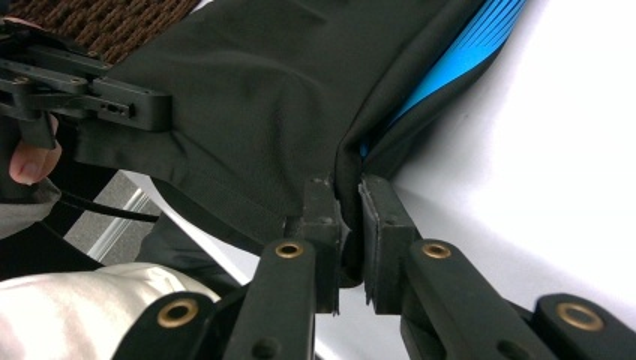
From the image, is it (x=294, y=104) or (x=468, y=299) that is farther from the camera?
(x=294, y=104)

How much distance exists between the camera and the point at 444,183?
141 mm

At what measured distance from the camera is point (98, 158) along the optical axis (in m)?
0.20

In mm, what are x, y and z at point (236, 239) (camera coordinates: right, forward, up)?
(-45, 181, -33)

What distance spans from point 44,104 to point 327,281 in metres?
0.19

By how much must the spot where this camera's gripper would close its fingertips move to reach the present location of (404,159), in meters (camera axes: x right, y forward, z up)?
(0.031, 0.037, 0.015)

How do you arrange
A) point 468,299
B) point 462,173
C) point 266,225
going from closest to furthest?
point 468,299
point 462,173
point 266,225

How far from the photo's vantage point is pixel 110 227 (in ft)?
3.85

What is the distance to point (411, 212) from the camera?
0.14 m

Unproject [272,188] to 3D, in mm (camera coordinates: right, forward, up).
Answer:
(-25, 177, -5)

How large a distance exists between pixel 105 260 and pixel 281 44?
128.3 cm

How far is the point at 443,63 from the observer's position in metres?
0.13

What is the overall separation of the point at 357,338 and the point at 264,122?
11.5 centimetres

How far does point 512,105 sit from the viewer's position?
5.62 inches

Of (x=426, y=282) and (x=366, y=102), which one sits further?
(x=366, y=102)

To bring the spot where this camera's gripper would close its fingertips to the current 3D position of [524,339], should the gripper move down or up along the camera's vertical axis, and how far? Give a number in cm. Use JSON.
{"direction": "down", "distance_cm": 1.7}

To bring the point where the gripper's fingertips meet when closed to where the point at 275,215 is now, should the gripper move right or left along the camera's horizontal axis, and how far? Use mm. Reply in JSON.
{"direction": "left", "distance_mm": 31}

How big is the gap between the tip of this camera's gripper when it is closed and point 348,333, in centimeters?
6.0

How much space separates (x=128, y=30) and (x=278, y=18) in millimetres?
201

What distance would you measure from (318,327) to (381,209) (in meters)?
0.07

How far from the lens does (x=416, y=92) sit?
0.13 metres

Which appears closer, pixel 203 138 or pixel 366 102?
pixel 366 102

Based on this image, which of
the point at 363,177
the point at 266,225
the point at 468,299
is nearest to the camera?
the point at 468,299

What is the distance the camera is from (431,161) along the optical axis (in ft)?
0.47

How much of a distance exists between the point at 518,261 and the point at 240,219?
12.9 cm

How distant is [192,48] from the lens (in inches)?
7.56

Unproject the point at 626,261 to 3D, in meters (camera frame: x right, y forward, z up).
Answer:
(0.099, 0.104, -0.026)
